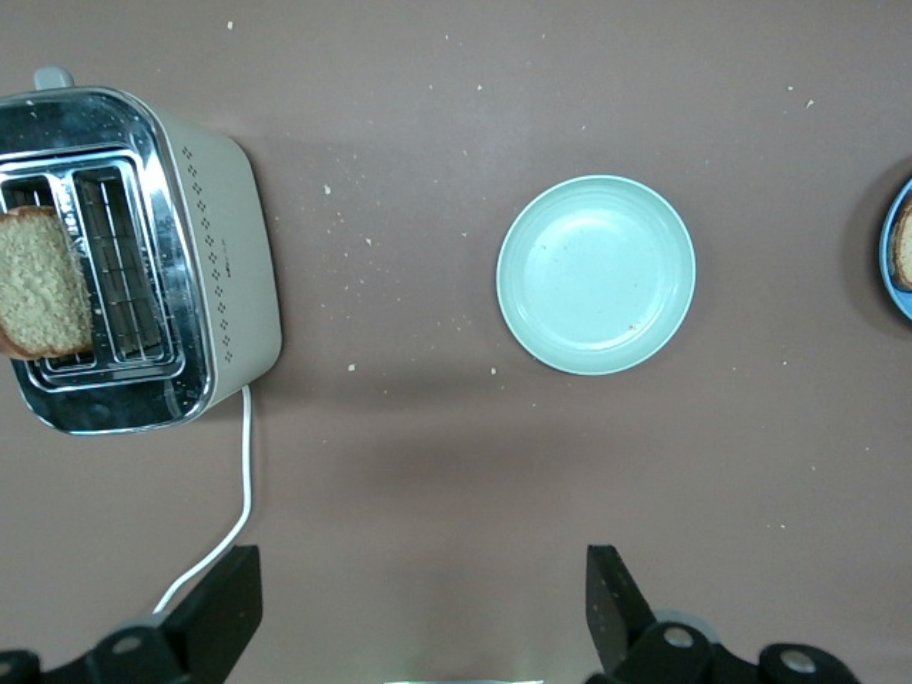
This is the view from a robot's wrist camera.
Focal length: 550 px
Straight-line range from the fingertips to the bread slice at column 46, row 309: 15 inches.
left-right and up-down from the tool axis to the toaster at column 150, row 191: Left: 8 inches, up: 6 inches.
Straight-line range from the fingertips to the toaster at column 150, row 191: 14 inches.
